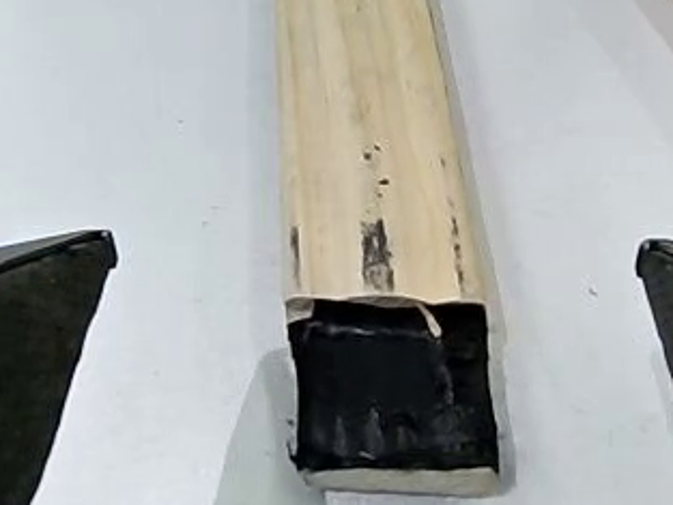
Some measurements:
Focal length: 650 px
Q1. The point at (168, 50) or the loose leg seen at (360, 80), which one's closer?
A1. The loose leg seen at (360, 80).

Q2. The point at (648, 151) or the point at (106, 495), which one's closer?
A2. The point at (106, 495).

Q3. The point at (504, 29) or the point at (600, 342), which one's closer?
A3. The point at (600, 342).

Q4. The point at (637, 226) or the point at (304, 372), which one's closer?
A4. The point at (304, 372).

